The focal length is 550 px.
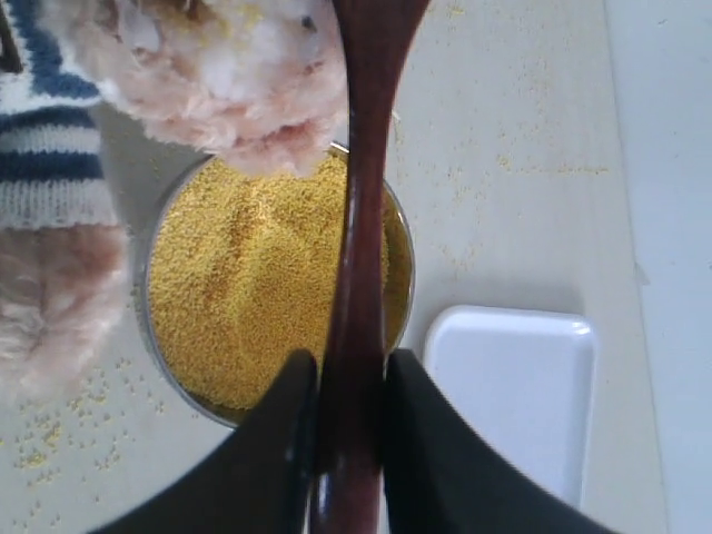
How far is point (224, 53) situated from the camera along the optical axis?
0.15 m

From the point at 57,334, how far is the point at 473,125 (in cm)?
33.2

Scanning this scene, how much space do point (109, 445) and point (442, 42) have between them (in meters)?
0.32

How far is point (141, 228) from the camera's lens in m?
0.28

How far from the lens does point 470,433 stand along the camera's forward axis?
0.278 ft

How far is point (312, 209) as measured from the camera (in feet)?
0.94

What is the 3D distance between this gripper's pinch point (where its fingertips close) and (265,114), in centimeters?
9.3

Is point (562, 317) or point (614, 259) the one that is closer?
point (562, 317)

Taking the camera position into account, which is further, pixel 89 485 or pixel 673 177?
pixel 673 177

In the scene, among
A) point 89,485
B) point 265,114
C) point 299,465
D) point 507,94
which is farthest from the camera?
point 507,94

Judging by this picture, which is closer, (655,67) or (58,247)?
(58,247)

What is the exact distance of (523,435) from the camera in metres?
0.45

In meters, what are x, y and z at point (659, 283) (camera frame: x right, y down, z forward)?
(0.287, 0.037, 0.519)

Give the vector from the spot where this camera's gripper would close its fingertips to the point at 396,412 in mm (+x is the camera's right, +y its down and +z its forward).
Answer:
(8, -3, -25)

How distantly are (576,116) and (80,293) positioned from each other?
442 mm

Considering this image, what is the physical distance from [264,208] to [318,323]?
6.7 centimetres

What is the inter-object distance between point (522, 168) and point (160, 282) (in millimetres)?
309

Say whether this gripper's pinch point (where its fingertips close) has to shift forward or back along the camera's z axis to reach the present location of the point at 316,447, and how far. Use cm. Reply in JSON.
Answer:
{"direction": "back", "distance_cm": 2.2}

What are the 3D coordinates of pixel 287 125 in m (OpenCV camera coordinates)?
(-0.022, -0.040, 0.185)

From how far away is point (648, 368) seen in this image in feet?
1.81

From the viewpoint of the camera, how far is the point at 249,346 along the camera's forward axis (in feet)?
0.88

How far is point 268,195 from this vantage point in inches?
10.63

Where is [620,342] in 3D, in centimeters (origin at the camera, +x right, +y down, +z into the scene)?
(25.2, 9.3, 52.3)

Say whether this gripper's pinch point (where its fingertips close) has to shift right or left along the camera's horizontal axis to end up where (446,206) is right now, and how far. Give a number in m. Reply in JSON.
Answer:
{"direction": "right", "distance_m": 0.068}

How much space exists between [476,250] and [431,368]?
0.10m

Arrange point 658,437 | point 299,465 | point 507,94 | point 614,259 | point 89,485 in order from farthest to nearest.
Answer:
point 658,437
point 614,259
point 507,94
point 89,485
point 299,465

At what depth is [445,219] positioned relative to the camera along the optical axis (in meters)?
0.40
